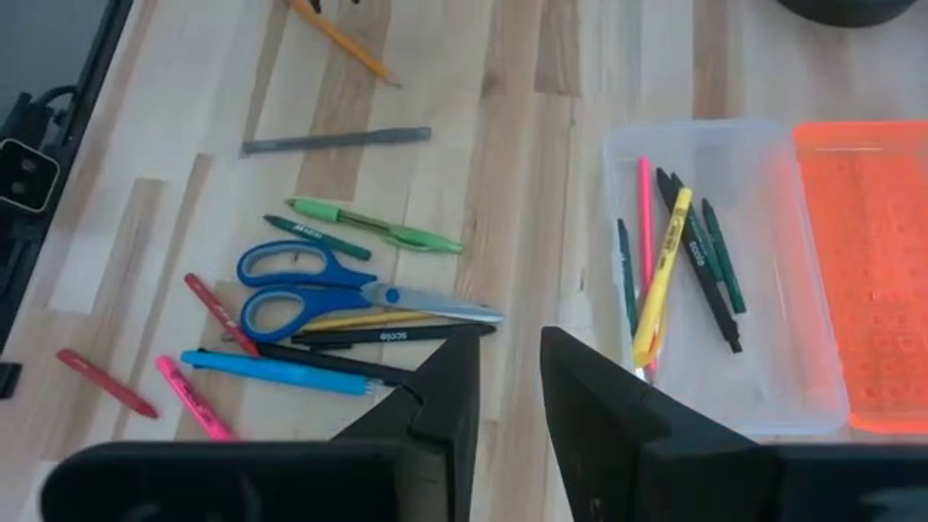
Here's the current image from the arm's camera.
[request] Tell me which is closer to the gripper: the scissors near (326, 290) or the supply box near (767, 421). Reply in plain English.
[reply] closer: the scissors
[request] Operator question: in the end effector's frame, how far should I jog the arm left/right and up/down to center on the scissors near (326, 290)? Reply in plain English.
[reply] The gripper should go 11.0 cm left and 8.0 cm down.
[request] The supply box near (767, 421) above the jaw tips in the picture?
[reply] No.
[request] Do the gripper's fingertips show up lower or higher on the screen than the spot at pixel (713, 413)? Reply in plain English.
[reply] The gripper's fingertips are higher in the frame.
